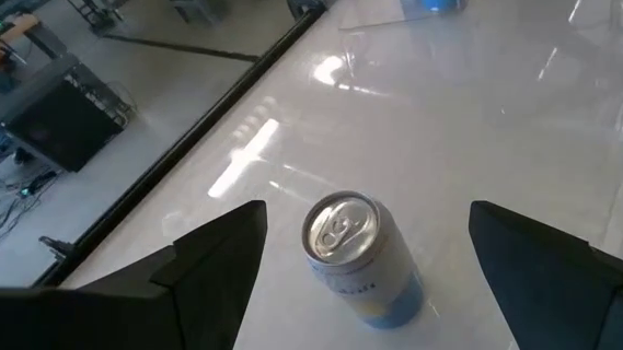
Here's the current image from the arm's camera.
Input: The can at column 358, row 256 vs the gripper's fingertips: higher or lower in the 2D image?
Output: Lower
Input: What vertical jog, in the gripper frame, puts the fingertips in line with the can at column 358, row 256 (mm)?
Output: Down 73 mm
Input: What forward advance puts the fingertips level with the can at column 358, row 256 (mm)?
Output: 82 mm
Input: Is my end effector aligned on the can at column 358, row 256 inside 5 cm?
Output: No
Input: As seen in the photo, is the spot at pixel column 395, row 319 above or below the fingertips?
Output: Below
